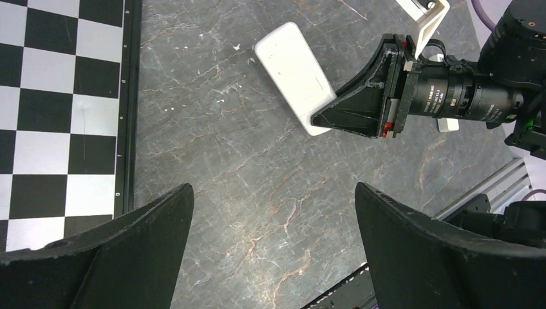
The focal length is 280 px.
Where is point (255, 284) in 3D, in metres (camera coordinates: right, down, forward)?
(-0.026, 0.158, 0.338)

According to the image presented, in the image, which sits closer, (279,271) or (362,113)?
(362,113)

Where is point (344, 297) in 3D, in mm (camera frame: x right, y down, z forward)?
(96, 202, 394)

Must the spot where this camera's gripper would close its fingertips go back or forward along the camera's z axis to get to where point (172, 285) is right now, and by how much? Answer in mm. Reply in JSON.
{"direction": "back", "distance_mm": 31}

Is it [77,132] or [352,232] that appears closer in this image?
[77,132]

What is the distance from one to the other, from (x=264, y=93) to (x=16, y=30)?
0.246 m

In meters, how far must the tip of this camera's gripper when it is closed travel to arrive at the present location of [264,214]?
0.212

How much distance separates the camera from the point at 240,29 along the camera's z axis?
1.195ft

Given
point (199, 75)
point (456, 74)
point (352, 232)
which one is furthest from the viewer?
point (352, 232)

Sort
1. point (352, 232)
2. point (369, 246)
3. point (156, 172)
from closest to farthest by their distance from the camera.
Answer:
1. point (369, 246)
2. point (156, 172)
3. point (352, 232)

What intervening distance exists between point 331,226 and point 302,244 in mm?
54

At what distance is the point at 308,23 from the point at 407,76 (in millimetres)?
213

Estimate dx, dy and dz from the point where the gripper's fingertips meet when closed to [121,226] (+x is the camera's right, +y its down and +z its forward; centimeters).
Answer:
(-4.9, 0.5, -5.9)

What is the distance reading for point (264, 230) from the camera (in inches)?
13.82

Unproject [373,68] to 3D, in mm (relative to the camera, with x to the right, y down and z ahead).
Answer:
(98, -89, 285)

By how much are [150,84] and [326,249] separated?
309mm

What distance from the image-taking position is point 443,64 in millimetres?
278

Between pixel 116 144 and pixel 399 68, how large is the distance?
0.274m

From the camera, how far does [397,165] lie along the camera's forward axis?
18.54 inches

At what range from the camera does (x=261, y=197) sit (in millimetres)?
354

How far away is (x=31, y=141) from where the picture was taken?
0.226m

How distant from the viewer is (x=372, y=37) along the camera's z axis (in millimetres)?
477

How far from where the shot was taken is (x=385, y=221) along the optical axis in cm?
10.8

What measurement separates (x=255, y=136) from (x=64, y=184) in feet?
0.669

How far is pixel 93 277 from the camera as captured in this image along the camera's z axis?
6.8 centimetres

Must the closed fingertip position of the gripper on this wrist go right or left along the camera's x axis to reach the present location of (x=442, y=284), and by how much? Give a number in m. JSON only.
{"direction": "right", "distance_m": 0.044}

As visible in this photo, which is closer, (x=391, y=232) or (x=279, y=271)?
(x=391, y=232)
